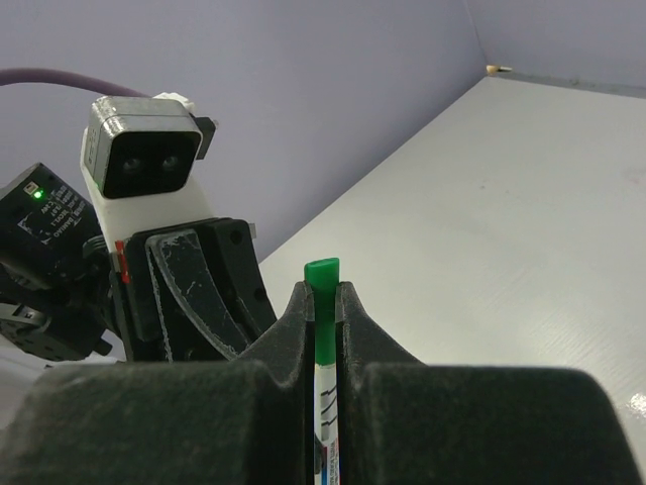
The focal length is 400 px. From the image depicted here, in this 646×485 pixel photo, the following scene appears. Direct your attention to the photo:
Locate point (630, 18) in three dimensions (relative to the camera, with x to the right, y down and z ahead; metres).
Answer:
(0.377, -0.287, 0.492)

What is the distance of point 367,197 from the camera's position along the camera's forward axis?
0.693 meters

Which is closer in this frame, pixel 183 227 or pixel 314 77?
pixel 183 227

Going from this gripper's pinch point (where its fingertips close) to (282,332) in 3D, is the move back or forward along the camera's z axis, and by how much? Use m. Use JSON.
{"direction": "back", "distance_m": 0.055}

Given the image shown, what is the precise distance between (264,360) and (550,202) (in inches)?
19.59

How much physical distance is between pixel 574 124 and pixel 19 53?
0.750 m

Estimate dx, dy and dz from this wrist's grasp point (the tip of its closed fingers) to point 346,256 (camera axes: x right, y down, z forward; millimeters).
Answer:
(28, -3, 471)

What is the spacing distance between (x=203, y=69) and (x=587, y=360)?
0.616 metres

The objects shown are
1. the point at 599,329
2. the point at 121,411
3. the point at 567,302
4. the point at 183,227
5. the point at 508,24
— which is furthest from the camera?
the point at 508,24

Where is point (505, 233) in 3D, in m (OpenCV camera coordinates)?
(0.216, -0.017, 0.486)

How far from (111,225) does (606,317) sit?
0.407 metres

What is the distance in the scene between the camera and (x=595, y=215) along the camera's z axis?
0.436 m

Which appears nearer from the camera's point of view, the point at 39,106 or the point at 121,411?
the point at 121,411

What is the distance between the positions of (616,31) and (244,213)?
2.025 ft

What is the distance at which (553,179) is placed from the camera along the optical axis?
0.500 m

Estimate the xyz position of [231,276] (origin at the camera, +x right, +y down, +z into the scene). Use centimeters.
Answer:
(-4.8, 1.4, 19.4)

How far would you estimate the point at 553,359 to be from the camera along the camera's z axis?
0.364 metres

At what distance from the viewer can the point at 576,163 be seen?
1.631ft

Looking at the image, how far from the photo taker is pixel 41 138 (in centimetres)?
56.6

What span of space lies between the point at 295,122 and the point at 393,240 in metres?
0.277

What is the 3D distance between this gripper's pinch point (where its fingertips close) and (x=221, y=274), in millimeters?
70

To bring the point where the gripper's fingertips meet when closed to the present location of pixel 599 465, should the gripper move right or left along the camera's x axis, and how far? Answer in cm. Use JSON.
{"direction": "right", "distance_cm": 2.2}

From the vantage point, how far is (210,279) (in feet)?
0.612

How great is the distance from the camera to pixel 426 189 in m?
0.620

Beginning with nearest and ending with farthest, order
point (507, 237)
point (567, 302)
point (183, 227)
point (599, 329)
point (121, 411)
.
1. point (121, 411)
2. point (183, 227)
3. point (599, 329)
4. point (567, 302)
5. point (507, 237)

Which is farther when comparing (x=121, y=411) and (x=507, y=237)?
(x=507, y=237)

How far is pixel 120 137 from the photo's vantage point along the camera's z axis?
0.512 feet
